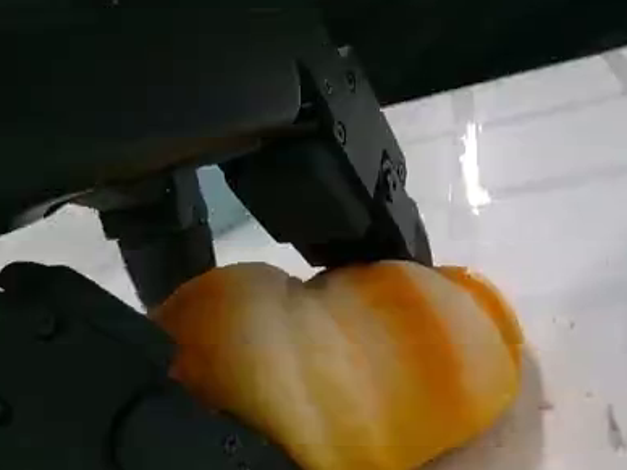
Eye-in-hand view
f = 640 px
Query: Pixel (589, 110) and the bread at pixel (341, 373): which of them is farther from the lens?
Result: pixel (589, 110)
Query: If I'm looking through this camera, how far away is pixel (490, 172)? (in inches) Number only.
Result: 11.5
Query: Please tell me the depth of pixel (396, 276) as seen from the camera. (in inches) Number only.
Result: 5.1
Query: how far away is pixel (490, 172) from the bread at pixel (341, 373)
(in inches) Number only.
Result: 7.7
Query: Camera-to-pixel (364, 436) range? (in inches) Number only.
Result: 4.6
